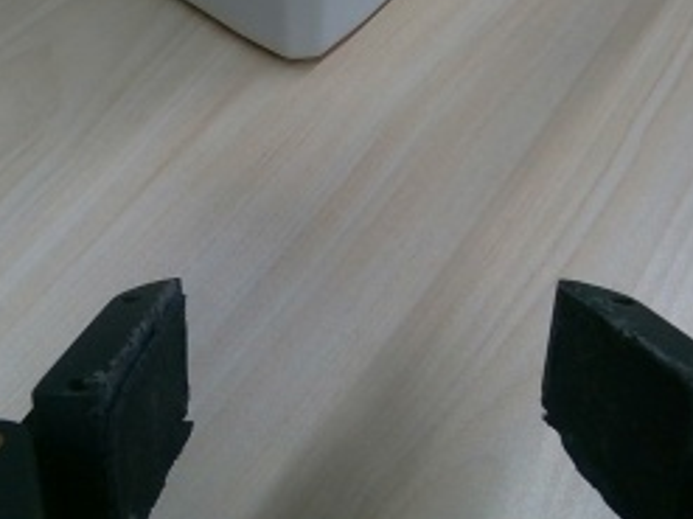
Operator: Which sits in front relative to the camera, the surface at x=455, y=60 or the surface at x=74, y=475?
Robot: the surface at x=74, y=475
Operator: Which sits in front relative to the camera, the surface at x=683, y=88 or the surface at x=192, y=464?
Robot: the surface at x=192, y=464
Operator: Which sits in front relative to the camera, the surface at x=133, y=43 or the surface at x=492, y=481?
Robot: the surface at x=492, y=481
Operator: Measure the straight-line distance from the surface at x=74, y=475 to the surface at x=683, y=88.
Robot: 21 cm
